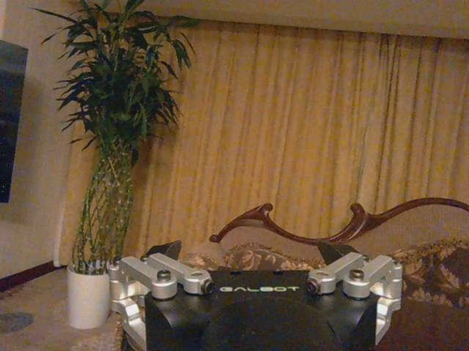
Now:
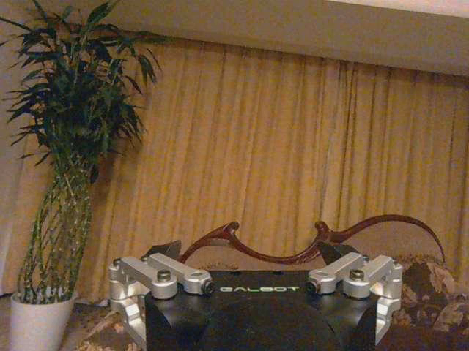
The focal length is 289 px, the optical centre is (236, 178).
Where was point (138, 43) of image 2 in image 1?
[172, 28]
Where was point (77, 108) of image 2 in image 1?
[118, 95]
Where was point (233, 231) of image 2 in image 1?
[267, 212]
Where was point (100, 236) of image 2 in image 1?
[142, 216]
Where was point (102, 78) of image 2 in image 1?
[139, 65]
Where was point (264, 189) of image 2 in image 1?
[298, 170]
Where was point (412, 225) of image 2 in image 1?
[457, 208]
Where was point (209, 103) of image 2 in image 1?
[243, 85]
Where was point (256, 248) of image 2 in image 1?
[291, 230]
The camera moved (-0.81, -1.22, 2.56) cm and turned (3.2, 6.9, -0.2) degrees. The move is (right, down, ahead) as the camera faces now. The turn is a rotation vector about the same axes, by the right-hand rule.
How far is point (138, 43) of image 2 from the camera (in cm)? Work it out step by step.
Same point in image 1: (172, 28)
Lens distortion: small
Without the rotation = (172, 28) rotated by (-3.2, -6.9, 0.2) degrees = (137, 43)
Shift in x = 137 - 138 = -1 px, too small to triangulate
Depth by eye: about 240.5 cm
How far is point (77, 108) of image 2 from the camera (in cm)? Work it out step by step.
Same point in image 1: (118, 95)
Lens distortion: small
Without the rotation = (118, 95) rotated by (-3.2, -6.9, 0.2) degrees = (78, 107)
Shift in x = 78 - 77 = 1 px, too small to triangulate
Depth by eye: about 163.8 cm
